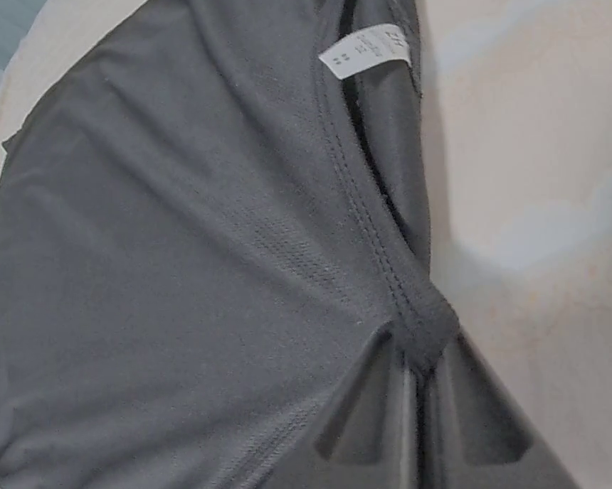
> is the surface at (87, 167) more distant from the lens than the surface at (178, 385)
Yes or no?
Yes.
> Depth reading at the surface at (405, 126)? (Unit: inches)
Approx. 4.2 inches.
> So how far away from us is the surface at (477, 115) in this picture? (Unit: inches)
Approx. 4.0 inches.
> Please report the distance between the lens and the surface at (594, 40). (Unit: inches)
Approx. 3.1 inches.
> Estimate the camera's range to the surface at (585, 226). (Unit: inches)
Approx. 3.1 inches.
> how far away is the surface at (71, 57) from the camera in this shot
(Unit: inches)
Approx. 16.9 inches.
